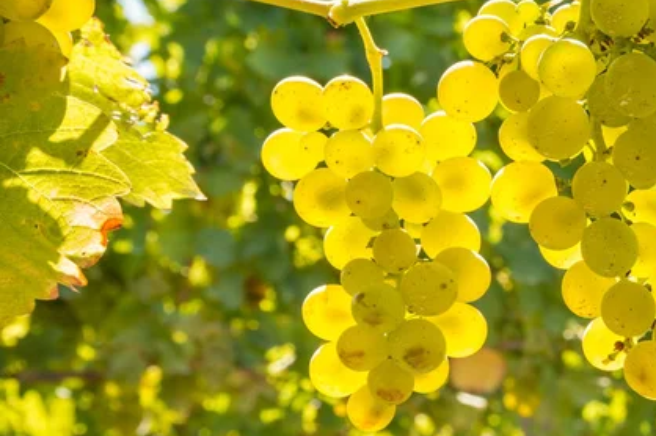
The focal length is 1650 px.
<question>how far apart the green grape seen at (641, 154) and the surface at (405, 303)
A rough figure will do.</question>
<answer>About 8 cm</answer>
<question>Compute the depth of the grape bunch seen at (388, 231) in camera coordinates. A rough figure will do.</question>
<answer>About 48 cm</answer>
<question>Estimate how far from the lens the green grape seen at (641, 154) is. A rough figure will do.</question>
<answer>About 46 cm</answer>
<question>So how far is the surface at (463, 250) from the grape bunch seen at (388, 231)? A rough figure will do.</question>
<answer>About 2 cm</answer>
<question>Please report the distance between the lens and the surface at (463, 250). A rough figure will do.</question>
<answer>About 48 cm</answer>
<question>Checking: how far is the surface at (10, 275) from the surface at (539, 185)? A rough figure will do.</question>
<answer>About 15 cm</answer>
